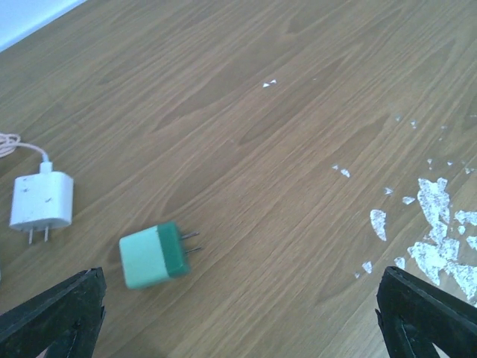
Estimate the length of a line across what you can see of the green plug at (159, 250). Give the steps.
Physical size ~ 4.1 cm
Opposite edges: (152, 228), (168, 280)
Apparent size = sqrt((168 - 152)**2 + (280 - 228)**2) = 54 px
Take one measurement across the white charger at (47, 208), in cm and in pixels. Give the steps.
Physical size ~ 5.6 cm
Opposite edges: (17, 178), (65, 226)
Apparent size = sqrt((65 - 17)**2 + (226 - 178)**2) = 68 px
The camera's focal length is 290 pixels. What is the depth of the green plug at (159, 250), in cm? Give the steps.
Distance = focal length * physical size / apparent size = 290 * 4.1 / 54 = 22.0 cm
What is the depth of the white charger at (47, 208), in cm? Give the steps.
Distance = focal length * physical size / apparent size = 290 * 5.6 / 68 = 23.9 cm
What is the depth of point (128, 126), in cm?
29.5
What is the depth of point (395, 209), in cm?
25.4
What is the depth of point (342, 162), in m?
0.273
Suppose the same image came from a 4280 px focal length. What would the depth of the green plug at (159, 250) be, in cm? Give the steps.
Distance = focal length * physical size / apparent size = 4280 * 4.1 / 54 = 325.0 cm
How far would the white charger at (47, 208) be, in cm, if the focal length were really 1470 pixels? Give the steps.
Distance = focal length * physical size / apparent size = 1470 * 5.6 / 68 = 121.1 cm
